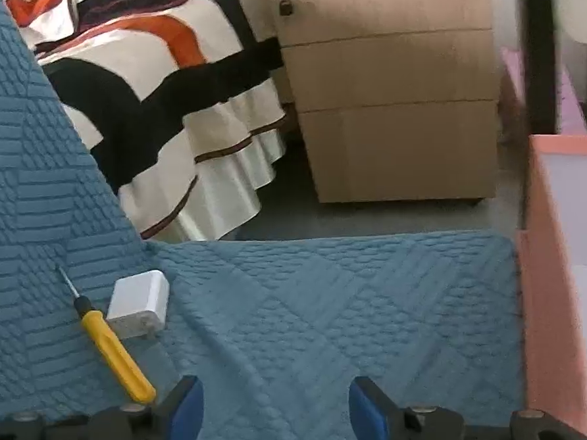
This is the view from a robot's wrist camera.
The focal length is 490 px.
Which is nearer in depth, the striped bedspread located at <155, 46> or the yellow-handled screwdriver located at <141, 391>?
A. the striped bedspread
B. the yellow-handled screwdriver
B. the yellow-handled screwdriver
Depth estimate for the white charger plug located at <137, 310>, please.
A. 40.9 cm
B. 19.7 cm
A. 40.9 cm
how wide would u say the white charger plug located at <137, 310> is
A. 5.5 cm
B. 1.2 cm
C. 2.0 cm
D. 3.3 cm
A. 5.5 cm
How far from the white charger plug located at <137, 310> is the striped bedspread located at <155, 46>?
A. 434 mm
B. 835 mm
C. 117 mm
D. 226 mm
A. 434 mm
